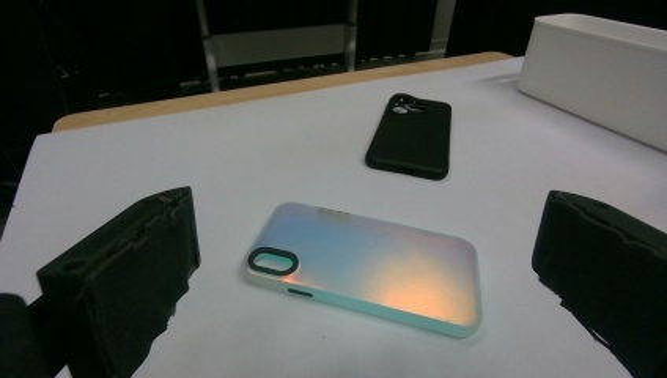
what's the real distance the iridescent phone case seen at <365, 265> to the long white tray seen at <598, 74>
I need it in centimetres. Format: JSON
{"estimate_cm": 37.9}
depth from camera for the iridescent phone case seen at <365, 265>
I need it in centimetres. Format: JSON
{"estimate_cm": 21.9}
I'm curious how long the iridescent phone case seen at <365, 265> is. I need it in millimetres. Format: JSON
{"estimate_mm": 146}
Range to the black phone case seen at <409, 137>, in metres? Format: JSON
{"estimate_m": 0.352}
